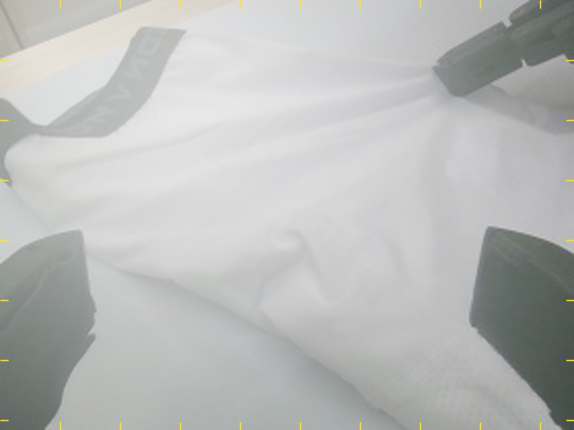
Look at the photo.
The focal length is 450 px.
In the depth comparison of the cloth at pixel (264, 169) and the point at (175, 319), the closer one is the point at (175, 319).
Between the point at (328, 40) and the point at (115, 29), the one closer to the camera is the point at (328, 40).
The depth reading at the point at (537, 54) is 25.7 centimetres.
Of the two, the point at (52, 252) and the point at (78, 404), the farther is the point at (78, 404).
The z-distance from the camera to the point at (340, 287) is 17.0 centimetres.
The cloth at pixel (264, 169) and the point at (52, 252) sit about 17.5 centimetres from each other.
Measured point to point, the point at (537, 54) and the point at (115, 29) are 33.9 centimetres apart.
